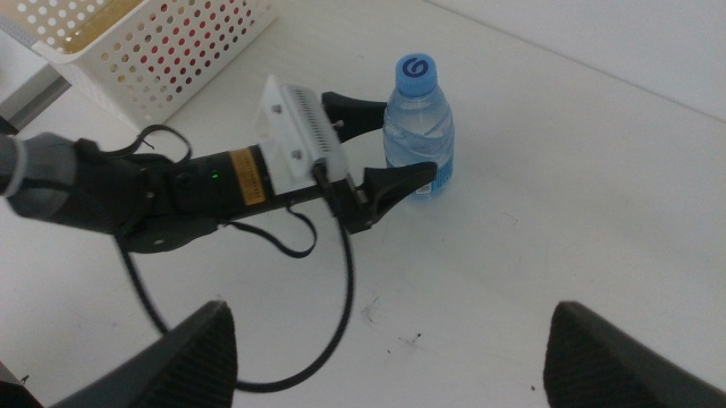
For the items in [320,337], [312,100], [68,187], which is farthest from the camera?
[320,337]

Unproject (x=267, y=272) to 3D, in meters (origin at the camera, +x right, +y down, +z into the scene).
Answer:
(-0.087, 0.065, 0.506)

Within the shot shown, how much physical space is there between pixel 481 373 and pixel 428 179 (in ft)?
0.56

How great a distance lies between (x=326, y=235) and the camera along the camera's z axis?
20.48 inches

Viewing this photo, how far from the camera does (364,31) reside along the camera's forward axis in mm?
662

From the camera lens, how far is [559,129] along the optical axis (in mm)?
555

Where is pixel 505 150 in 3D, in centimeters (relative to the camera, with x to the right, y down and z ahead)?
(16.0, -6.1, 54.9)

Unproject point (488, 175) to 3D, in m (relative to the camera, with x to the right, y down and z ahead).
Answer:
(0.139, -0.033, 0.536)

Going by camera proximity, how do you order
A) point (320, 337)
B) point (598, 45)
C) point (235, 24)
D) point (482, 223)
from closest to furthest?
point (320, 337) < point (482, 223) < point (598, 45) < point (235, 24)

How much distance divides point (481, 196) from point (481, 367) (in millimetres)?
171

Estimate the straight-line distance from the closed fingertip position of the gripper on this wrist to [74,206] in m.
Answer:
0.26

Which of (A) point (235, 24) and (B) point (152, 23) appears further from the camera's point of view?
(A) point (235, 24)

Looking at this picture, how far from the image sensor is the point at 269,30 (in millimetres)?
680

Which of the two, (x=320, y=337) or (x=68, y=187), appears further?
(x=320, y=337)

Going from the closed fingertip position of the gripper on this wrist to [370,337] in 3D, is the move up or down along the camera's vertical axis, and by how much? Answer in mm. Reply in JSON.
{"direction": "down", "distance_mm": 86}

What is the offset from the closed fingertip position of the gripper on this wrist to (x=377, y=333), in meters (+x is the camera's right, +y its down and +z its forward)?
(0.012, 0.083, 0.346)

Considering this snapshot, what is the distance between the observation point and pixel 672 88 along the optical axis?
535 mm

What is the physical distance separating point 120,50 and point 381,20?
32.3 cm

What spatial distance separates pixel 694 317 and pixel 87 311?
22.03 inches

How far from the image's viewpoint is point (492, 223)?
508mm

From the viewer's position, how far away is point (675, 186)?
1.668ft

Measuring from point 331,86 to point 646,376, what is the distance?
0.57m

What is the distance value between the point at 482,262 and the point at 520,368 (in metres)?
0.10

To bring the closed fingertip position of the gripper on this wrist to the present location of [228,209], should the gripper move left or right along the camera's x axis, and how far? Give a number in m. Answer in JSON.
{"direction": "left", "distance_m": 0.101}

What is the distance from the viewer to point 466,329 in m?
0.46

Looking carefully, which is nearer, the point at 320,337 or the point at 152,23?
the point at 320,337

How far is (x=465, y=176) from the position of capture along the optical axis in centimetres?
53.8
